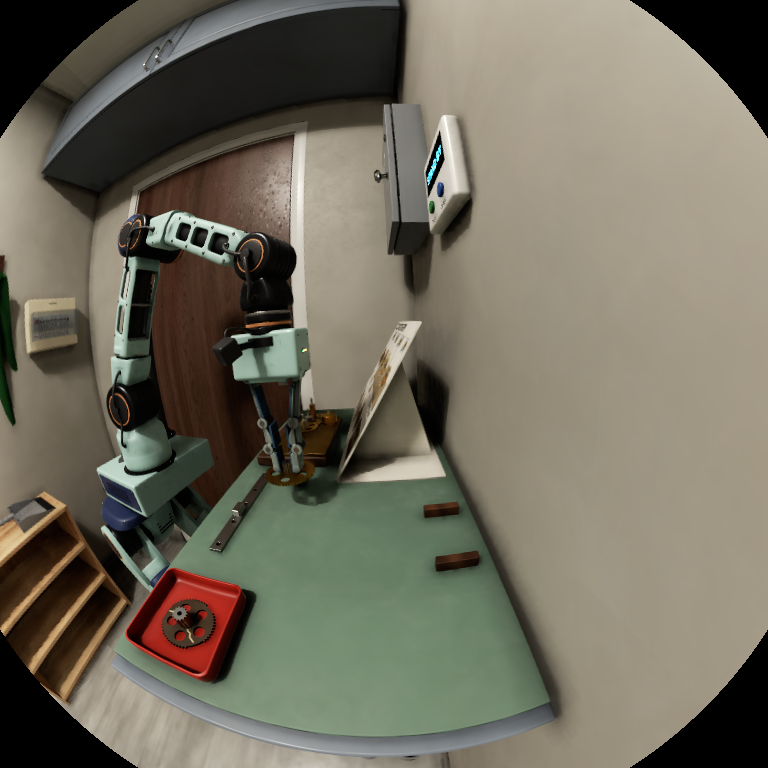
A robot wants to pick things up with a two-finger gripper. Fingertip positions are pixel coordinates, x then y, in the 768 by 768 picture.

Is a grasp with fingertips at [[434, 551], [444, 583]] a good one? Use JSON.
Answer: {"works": true}

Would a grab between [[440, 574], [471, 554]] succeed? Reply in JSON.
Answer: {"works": false, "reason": "blocked"}

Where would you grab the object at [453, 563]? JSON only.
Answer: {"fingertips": [[453, 549], [460, 579]]}

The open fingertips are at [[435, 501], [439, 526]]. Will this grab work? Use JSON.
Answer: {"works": true}

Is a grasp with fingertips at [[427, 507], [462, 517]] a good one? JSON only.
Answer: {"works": false, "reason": "slips"}

